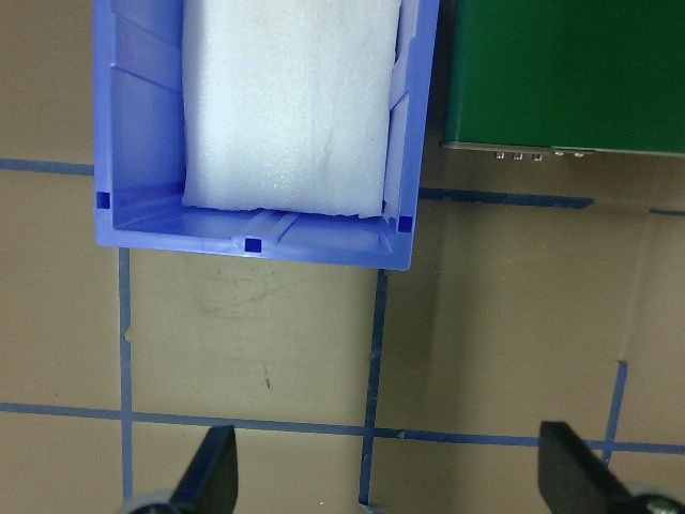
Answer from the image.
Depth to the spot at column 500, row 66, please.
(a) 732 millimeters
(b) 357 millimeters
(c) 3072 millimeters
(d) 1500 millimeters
(b) 357 millimeters
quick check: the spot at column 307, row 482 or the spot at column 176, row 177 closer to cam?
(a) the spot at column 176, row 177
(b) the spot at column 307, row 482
(a) the spot at column 176, row 177
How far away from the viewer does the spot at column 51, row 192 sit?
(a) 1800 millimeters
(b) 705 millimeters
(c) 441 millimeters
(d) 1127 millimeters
(c) 441 millimeters
